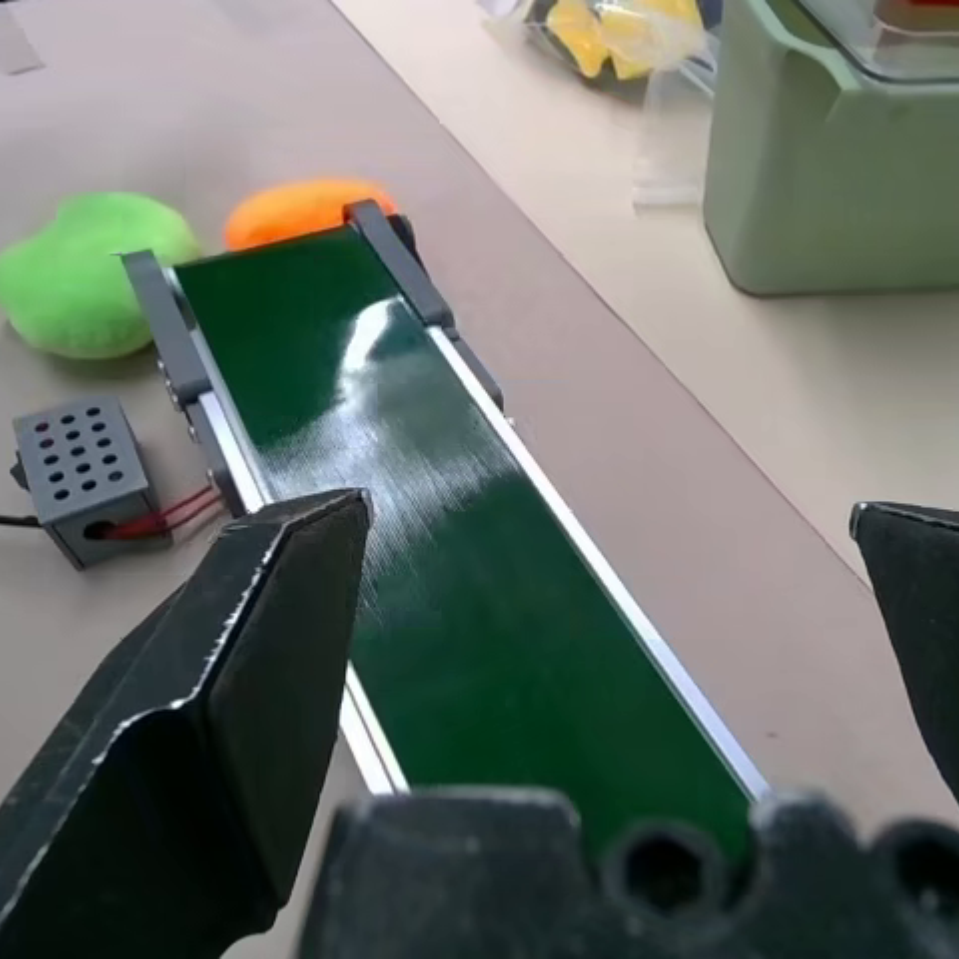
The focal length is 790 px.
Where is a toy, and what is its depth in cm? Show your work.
Location: (60, 288)
Edge pixels: (28, 343), (165, 206)
Size in pixels = sqrt((165 - 28)**2 + (343 - 206)**2) = 194 px
Real size ~ 8.5 cm
Depth = focal length * real size / size in pixels = 790 * 8.5 / 194 = 34.6 cm
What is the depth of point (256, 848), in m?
0.064
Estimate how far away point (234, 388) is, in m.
0.282
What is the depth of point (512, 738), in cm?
20.8
